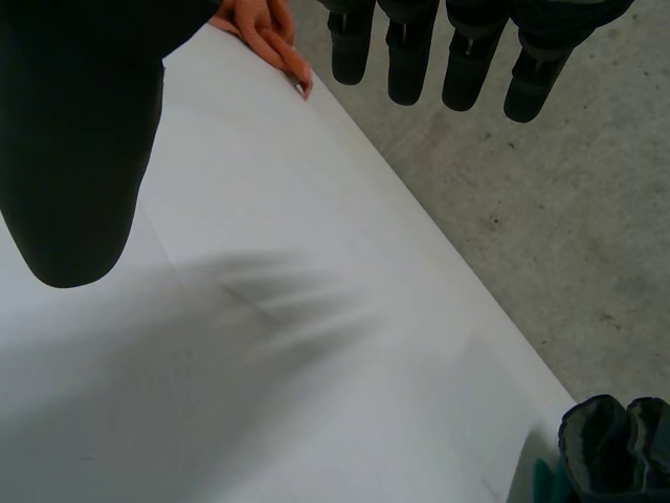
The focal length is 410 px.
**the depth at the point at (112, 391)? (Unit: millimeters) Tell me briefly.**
Maybe 154mm.

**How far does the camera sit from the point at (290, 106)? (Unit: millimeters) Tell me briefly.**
534mm, roughly.

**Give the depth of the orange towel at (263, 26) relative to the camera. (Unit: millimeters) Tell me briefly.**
Somewhere near 575mm.

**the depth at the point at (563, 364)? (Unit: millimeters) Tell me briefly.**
The point at (563, 364) sits about 602mm away.

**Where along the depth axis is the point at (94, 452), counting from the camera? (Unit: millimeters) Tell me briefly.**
137mm.

